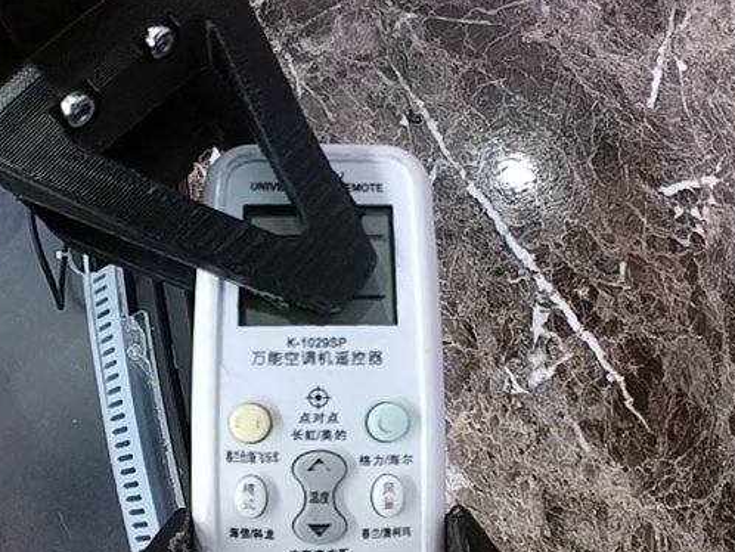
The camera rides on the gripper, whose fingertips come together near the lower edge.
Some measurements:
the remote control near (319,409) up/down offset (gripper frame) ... Up 2.7 centimetres.
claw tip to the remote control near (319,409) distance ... 2.8 centimetres.
